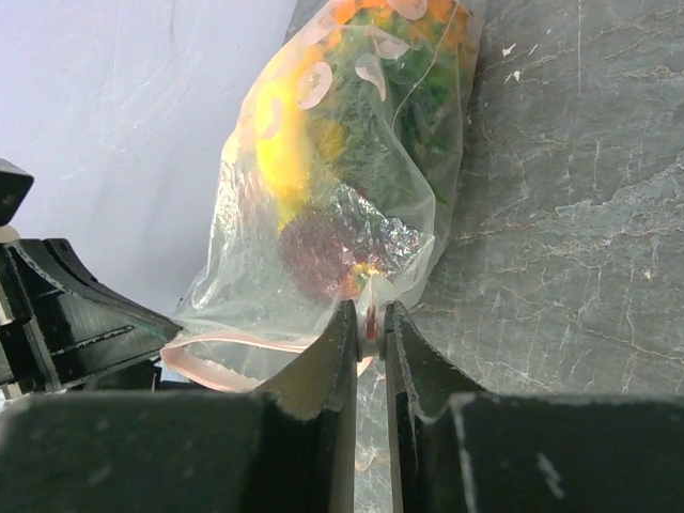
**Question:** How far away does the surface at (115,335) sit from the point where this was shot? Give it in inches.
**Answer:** about 12.3in

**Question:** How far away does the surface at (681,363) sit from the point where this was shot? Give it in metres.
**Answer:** about 0.172m

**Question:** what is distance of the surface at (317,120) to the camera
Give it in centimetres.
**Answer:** about 26.2cm

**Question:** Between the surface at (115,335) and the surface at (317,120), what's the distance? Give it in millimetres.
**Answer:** about 192mm

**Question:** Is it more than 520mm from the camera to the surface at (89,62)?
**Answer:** yes

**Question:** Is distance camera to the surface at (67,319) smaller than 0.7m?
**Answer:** yes

